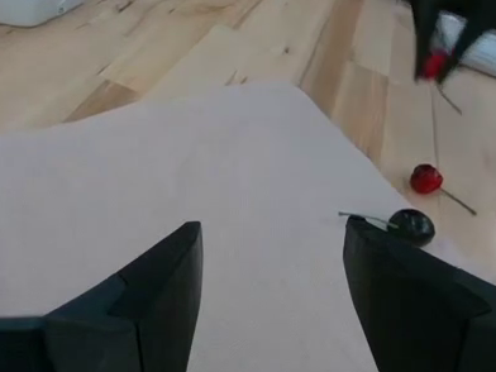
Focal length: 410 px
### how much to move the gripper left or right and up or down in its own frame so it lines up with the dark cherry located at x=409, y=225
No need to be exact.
91mm to the right and 58mm down

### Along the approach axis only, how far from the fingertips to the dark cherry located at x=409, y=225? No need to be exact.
114mm

